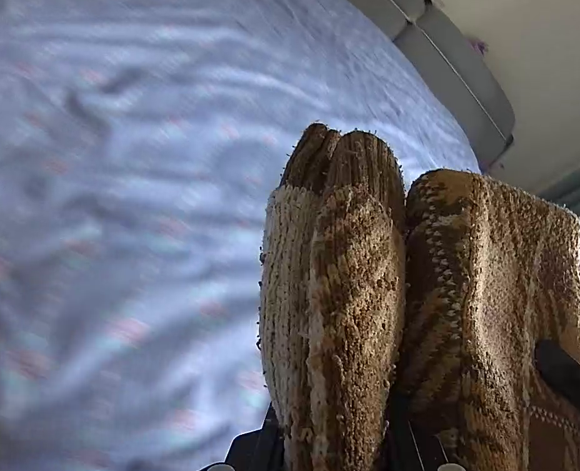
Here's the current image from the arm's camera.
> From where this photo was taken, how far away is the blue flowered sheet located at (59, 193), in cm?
about 23.5 cm
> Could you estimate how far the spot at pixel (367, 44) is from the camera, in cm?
about 119.9 cm
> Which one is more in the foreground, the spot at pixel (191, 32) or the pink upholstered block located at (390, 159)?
No pink upholstered block in view, so I can't say.
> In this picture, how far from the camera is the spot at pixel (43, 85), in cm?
about 26.5 cm
